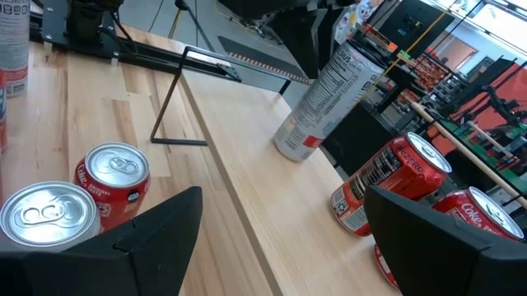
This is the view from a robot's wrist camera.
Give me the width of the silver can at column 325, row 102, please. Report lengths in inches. Around 2.1 in, I'd say.
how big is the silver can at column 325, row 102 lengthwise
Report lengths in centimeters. close to 15.2 cm
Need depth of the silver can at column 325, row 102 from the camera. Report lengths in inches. Close to 11.8 in.
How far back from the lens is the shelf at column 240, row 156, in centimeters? It's roughly 31.2 cm from the lens.
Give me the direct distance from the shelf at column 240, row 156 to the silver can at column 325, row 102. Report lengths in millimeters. I get 116 mm.
